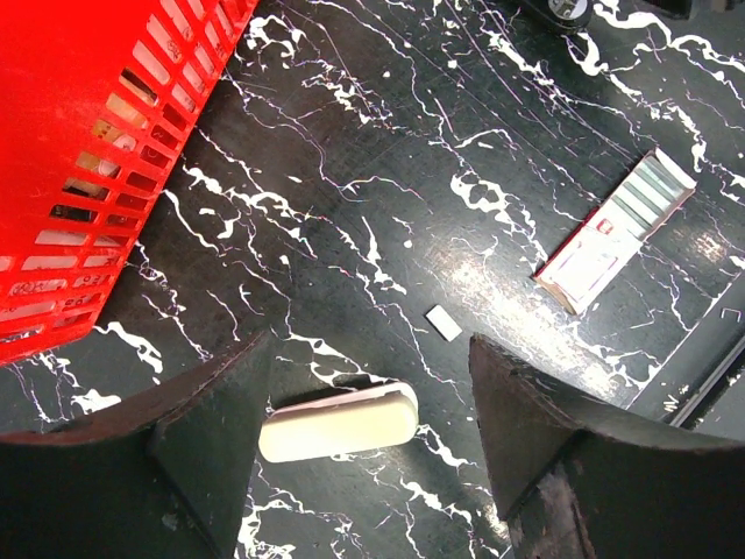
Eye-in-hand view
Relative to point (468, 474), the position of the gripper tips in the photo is higher.
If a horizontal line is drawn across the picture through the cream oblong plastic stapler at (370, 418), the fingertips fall above it.
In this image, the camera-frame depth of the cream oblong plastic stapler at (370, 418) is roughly 27 centimeters.
